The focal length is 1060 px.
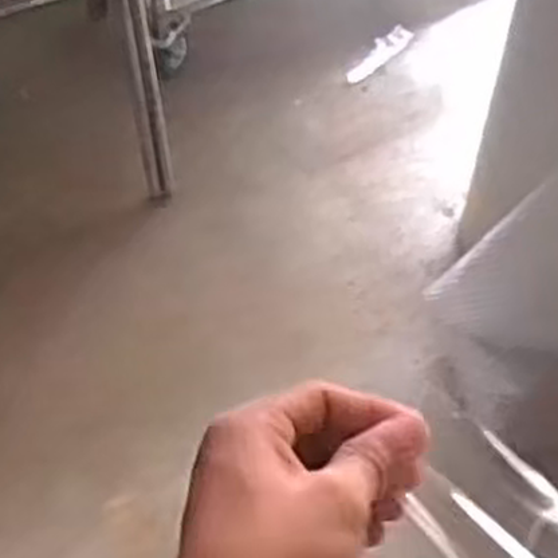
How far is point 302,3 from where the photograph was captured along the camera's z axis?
7.810 feet

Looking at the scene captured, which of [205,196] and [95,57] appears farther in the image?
[95,57]

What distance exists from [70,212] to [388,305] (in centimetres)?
101.1

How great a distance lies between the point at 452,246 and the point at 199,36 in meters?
0.688

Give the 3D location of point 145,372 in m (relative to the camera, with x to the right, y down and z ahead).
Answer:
(-0.228, 0.159, 1.785)

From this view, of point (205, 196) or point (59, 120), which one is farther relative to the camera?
point (59, 120)

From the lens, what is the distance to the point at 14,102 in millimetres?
2414

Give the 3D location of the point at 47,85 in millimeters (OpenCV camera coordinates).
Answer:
(-540, -452, 2446)

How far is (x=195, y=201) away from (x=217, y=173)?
76mm

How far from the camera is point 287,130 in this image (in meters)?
2.228

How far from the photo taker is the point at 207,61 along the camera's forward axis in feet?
7.108

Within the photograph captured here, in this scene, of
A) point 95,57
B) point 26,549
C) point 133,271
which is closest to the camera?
point 26,549

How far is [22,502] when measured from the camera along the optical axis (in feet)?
5.292

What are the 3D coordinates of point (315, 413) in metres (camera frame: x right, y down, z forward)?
(0.014, 0.053, 0.421)

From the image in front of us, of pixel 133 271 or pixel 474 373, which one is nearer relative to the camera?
pixel 474 373

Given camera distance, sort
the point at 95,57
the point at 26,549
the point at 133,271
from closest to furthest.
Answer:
the point at 26,549 → the point at 133,271 → the point at 95,57

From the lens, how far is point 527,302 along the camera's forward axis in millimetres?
1705

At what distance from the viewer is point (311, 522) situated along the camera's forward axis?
1.198 feet

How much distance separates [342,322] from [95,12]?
3.339ft

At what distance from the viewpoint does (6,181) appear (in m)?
2.466

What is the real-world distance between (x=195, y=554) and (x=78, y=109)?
225.7 cm

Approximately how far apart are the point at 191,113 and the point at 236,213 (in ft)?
0.812

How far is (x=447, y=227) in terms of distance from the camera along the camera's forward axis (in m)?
2.006
